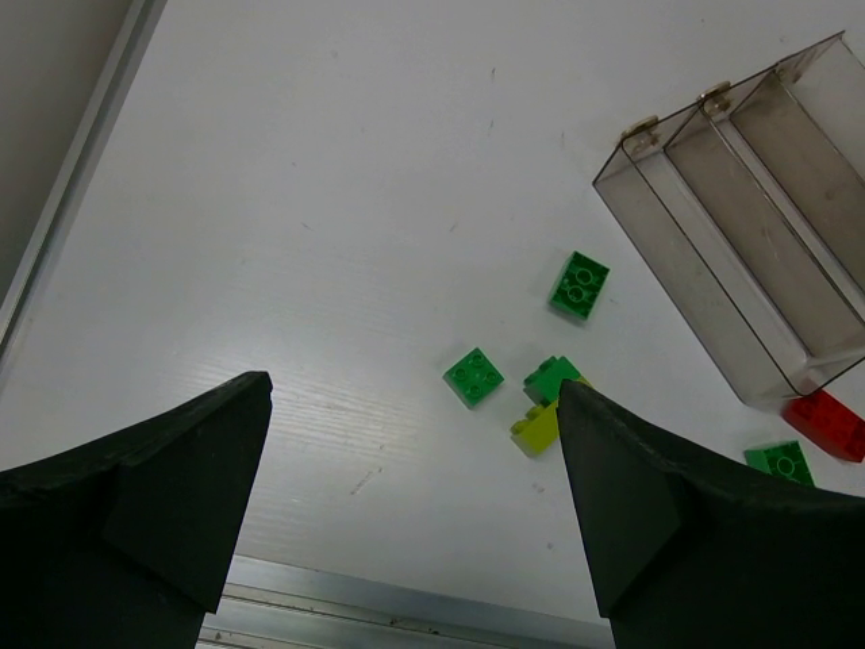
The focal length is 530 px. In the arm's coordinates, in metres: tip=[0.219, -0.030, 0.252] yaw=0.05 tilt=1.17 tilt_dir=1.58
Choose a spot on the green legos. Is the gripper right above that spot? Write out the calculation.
Green legos: pixel (472, 376)
Going straight down, the gripper lands at: (387, 447)
Offset right in the image ≈ 0.059 m
Offset up in the image ≈ 0.049 m
Image right, in the arm's axes = (cos(yaw), sin(yaw)) = (cos(0.05), sin(0.05)) = (0.999, 0.050)
Image up, in the arm's axes = (-sin(yaw), cos(yaw)) = (-0.050, 0.999)
Move = offset right * image right + offset up * image up = 0.059 * (0.999, 0.050) + 0.049 * (-0.050, 0.999) = (0.056, 0.052) m
Target = tip + move = (0.219, -0.030) + (0.056, 0.052) = (0.275, 0.022) m
Distance to move = sqrt(0.056^2 + 0.052^2) = 0.076 m
Lined up (within 0.02 m)? 0.076 >= 0.02, so no
